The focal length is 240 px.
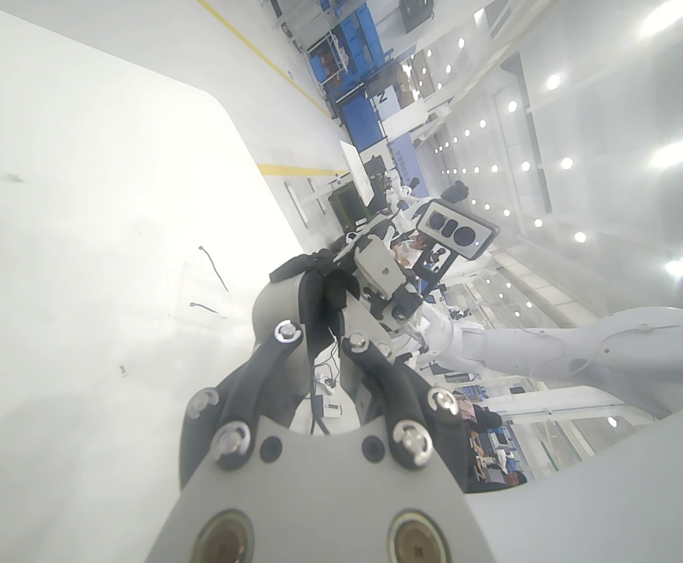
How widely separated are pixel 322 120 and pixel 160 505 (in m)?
5.565

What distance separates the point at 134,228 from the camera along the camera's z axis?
0.314m

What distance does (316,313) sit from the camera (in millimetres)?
127

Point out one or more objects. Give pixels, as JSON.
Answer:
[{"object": "shorter spare tie", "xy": [203, 308]}, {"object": "curved spare tie", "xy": [214, 266]}]

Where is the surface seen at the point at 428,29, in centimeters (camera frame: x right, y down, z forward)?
(200.5, -503.8, 477.8)

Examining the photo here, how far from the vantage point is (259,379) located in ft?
0.250

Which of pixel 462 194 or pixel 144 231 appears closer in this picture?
pixel 144 231

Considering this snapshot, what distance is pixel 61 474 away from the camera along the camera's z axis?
0.637 feet

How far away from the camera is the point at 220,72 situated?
6.277ft

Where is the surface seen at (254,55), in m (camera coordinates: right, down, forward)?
(-0.850, -2.590, 2.743)

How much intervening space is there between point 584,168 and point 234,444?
19.141ft

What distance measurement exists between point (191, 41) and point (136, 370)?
244.3 centimetres

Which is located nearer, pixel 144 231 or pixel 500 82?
pixel 144 231

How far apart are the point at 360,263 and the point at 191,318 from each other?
295mm

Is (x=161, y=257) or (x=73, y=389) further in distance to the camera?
(x=161, y=257)

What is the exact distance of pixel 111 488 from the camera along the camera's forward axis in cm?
21.6

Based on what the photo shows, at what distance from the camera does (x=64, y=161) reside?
27.1 centimetres

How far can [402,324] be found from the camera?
0.207 metres
